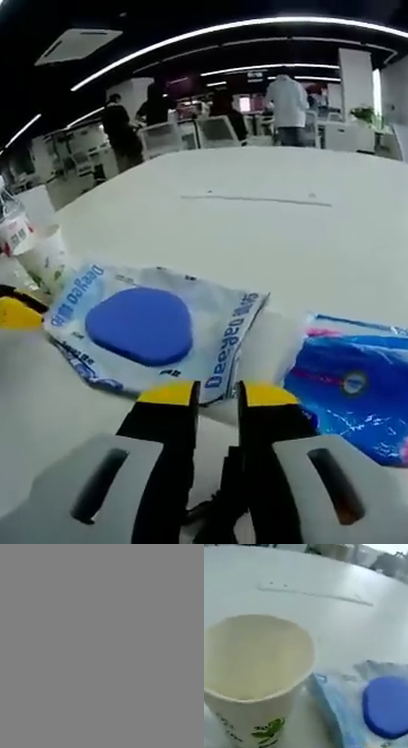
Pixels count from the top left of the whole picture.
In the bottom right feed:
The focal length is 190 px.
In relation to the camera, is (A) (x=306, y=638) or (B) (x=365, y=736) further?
(B) (x=365, y=736)

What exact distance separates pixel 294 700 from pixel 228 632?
60 millimetres

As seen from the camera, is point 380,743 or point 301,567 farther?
point 301,567

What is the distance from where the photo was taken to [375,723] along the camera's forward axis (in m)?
0.150

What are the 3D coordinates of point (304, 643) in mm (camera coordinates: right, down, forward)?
(-1, -2, 114)

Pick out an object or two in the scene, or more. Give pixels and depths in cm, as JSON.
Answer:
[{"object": "empty paper cup", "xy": [252, 674], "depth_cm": 13.6}, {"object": "white table", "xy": [314, 566], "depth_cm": 65.9}, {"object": "blue oval lid", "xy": [397, 709], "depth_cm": 17.1}]

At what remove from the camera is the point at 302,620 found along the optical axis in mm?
299

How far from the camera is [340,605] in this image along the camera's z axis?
0.394 metres

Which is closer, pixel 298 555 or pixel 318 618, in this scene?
pixel 318 618

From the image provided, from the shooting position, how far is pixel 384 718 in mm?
157

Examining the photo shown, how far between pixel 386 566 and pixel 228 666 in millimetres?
2576

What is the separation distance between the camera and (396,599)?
0.615 meters

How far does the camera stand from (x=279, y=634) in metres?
0.123

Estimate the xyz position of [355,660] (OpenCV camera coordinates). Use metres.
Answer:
(0.066, 0.019, 0.246)

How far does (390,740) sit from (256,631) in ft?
0.484

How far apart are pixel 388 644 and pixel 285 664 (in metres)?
0.244

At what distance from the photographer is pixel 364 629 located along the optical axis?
329 mm

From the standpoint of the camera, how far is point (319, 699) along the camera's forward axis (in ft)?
0.546
